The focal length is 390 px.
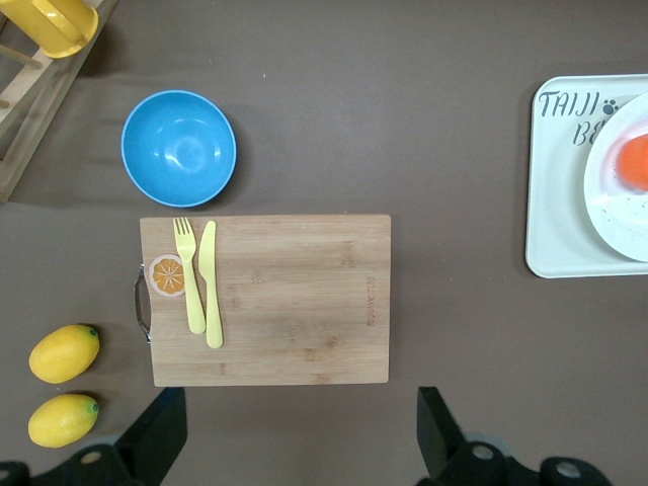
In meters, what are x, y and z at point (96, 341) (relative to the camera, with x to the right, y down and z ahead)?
(-0.312, 0.128, 0.528)

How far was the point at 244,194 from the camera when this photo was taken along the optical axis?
52.2 centimetres

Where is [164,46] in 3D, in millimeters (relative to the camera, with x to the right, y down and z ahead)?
(-205, -254, 490)

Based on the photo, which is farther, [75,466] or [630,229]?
[630,229]

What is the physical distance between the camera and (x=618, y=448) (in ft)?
1.923

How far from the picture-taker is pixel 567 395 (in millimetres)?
573

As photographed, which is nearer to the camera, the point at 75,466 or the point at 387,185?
the point at 75,466

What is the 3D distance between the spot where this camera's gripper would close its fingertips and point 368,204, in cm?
38.7

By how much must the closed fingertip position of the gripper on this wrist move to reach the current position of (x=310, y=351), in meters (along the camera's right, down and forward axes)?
(-0.013, 0.082, 0.377)

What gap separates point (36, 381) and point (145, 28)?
0.505 meters

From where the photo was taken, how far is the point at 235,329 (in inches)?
21.06

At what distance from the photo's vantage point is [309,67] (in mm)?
498

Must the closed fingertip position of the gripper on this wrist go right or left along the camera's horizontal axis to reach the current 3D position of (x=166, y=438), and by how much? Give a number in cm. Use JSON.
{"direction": "left", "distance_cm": 4.4}

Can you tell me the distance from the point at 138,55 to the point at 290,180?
0.247 m

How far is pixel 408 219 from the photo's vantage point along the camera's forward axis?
0.530 meters

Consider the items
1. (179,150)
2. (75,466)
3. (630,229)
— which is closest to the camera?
(75,466)

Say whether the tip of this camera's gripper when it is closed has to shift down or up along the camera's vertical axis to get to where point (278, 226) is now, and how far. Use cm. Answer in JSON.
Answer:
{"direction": "up", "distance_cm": 9.0}

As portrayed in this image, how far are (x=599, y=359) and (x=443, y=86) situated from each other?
1.475 ft

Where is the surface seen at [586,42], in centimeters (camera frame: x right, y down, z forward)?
(33.3, -26.3, 49.9)

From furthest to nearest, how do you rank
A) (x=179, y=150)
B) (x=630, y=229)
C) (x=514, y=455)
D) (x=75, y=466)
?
(x=514, y=455) > (x=630, y=229) > (x=179, y=150) > (x=75, y=466)

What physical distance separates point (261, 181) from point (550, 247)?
1.322ft

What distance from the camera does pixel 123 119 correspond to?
504 mm

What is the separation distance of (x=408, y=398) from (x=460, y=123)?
1.282ft

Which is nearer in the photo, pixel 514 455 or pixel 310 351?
pixel 310 351

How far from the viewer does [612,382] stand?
571 millimetres

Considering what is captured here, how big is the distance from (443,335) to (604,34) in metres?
0.444

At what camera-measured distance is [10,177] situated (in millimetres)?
497
